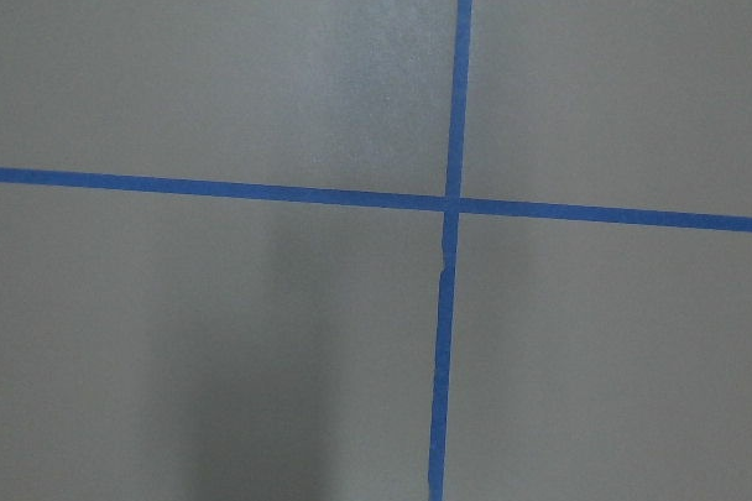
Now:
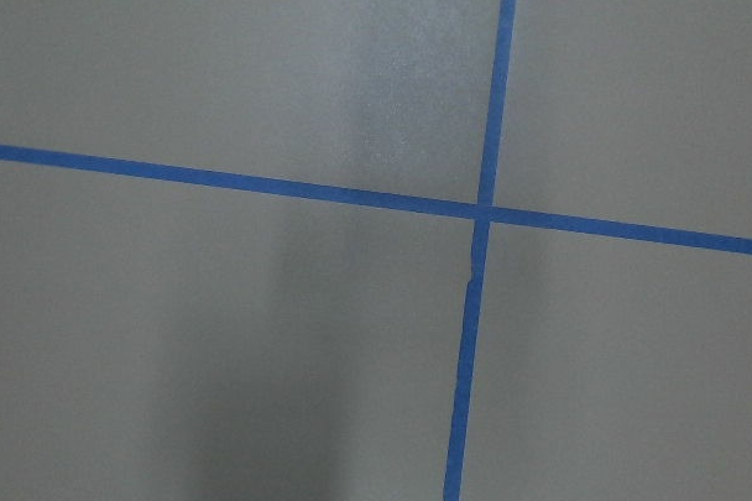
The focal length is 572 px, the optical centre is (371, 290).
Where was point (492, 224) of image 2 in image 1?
[461, 215]
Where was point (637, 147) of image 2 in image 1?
[597, 133]
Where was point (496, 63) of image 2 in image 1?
[456, 59]
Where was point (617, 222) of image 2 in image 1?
[581, 206]
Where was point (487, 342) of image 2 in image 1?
[463, 328]
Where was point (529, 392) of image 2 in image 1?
[506, 375]
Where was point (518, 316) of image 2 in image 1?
[491, 302]
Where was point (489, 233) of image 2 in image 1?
[458, 223]
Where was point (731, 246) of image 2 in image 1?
[692, 223]
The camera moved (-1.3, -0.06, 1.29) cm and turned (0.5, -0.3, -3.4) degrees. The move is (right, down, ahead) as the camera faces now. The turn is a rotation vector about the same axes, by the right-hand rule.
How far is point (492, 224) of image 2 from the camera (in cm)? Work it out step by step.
In image 1: (461, 215)
Lens distortion: small
Without the rotation = (461, 215) rotated by (-0.5, 0.3, 3.4) degrees = (468, 226)
Parallax in x = 468 - 492 = -24 px
Pixels from centre = 468 - 371 = 97 px
Depth = (focal length × move right - pixels from centre × move ahead) / parallax = (572 × (-1.3) - 97 × 1.29) / (-24) = (-743.6 - 125.13) / (-24) = -868.73 / (-24) = 36.2 cm
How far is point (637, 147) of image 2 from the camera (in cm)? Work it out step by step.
In image 1: (597, 133)
Lens distortion: small
Without the rotation = (597, 133) rotated by (-0.5, 0.3, 3.4) degrees = (609, 152)
Parallax in x = 609 - 637 = -28 px
Pixels from centre = 609 - 371 = 238 px
Depth = (focal length × move right - pixels from centre × move ahead) / parallax = (572 × (-1.3) - 238 × 1.29) / (-28) = (-743.6 - 307.02) / (-28) = -1050.62 / (-28) = 37.5 cm
